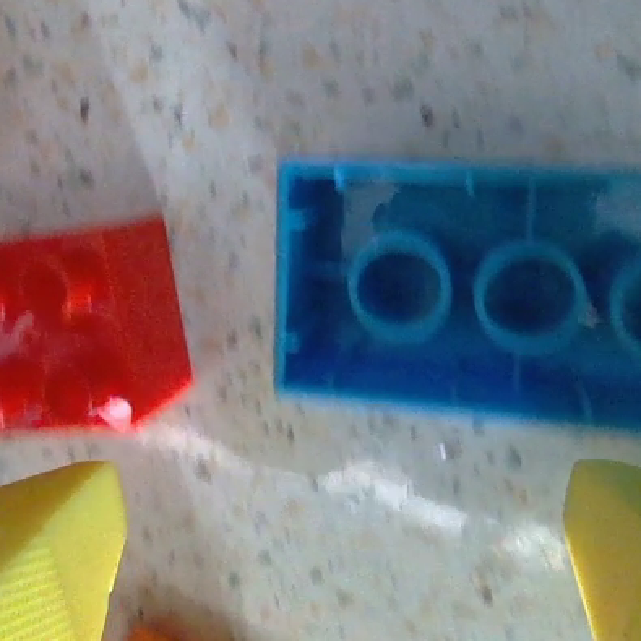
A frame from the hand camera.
Best lateral move for the gripper to line up with the blue brick at (x=541, y=301): right.
Gripper direction (vertical, image) to get away from the blue brick at (x=541, y=301): down.
In this photo, the way the blue brick at (x=541, y=301) must go, left or right, to reach the red brick at (x=47, y=325) is left.
